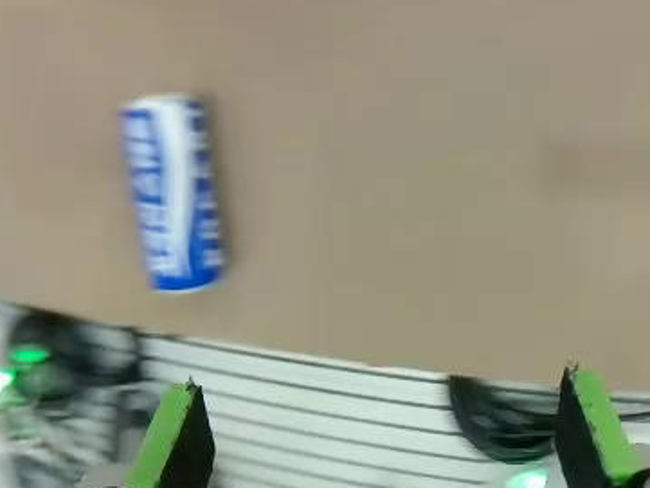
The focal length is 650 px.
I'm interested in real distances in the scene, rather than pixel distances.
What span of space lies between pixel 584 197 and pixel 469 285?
0.314 feet

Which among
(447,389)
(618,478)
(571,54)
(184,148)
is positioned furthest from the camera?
(447,389)

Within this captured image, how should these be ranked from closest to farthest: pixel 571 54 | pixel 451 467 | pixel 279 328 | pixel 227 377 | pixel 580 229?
pixel 571 54, pixel 580 229, pixel 279 328, pixel 451 467, pixel 227 377

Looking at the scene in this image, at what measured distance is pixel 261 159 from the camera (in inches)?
17.56

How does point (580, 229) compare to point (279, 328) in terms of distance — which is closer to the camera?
point (580, 229)

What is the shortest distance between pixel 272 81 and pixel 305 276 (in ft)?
0.451

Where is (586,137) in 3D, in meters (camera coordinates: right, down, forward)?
(0.153, -0.061, 0.360)

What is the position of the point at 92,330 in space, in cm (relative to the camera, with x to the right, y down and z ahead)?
(-28.5, 10.9, 77.1)

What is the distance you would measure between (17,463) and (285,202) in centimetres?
72.8

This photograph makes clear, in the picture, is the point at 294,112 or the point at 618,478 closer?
the point at 618,478

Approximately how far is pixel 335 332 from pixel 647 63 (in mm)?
278

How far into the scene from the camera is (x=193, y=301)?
51.1 centimetres

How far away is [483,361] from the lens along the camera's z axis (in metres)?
0.438

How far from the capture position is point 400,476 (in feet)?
2.228

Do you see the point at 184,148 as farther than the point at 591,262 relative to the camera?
Yes

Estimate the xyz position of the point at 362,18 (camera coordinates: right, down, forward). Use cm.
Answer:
(2.3, -13.8, 38.6)

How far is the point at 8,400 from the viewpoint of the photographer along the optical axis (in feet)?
2.530

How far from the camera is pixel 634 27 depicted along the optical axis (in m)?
0.327

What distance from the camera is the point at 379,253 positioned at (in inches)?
17.23

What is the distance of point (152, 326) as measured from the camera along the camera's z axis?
0.539 meters

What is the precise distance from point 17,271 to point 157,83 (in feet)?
0.851

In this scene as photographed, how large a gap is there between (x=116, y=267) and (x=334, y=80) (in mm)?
252

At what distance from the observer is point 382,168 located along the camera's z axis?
0.415m
